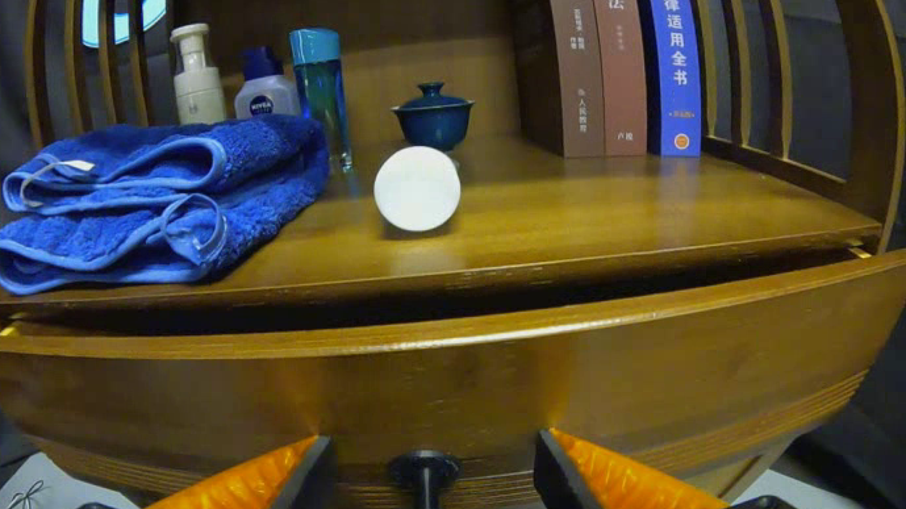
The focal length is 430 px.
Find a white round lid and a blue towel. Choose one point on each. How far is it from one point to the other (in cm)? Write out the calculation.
White round lid: pixel (418, 191), depth ~ 16.9 cm
Blue towel: pixel (208, 174), depth ~ 16.2 cm
Difference across the image ~ 9.1 cm
Depth difference = 16.9 - 16.2 = 0.7 cm
Total distance = sqrt(difference across the image**2 + depth difference**2) = sqrt(9.1**2 + 0.7**2) = 9.1 cm
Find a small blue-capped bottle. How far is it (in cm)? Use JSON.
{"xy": [313, 42], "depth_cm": 28.0}
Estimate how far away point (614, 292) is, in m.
0.149
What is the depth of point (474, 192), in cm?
23.1
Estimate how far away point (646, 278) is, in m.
0.146
